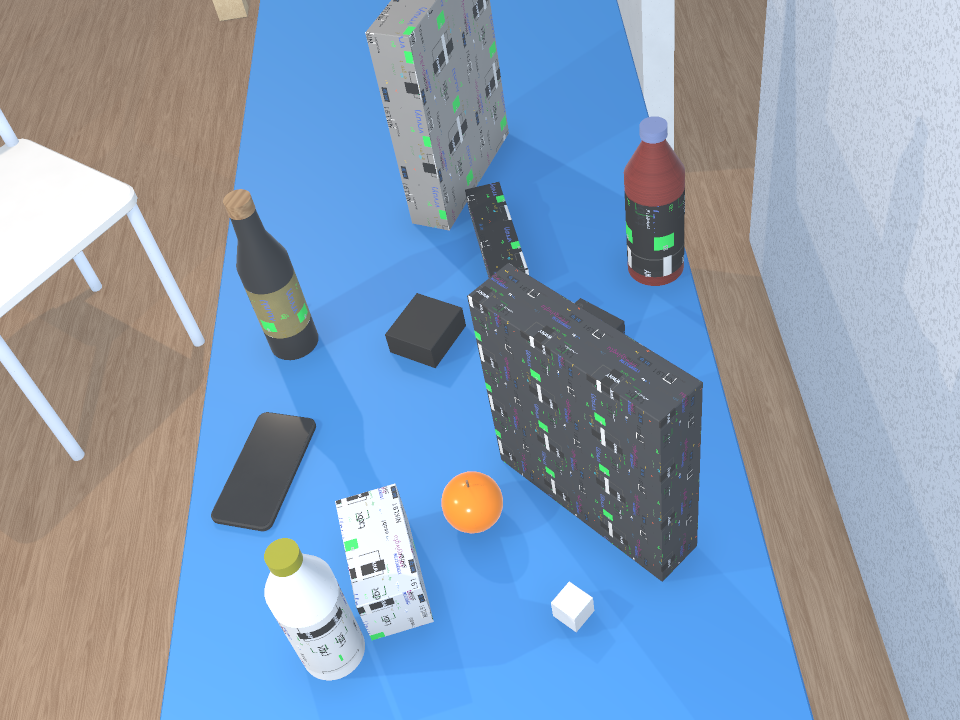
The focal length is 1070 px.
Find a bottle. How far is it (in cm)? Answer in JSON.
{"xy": [312, 611], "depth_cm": 91.6}
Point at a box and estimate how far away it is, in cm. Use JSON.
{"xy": [383, 562], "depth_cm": 100.7}
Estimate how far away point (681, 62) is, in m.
2.988
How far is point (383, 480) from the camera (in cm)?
115.3
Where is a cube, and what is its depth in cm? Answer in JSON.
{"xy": [572, 606], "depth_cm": 99.6}
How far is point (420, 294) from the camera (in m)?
1.282
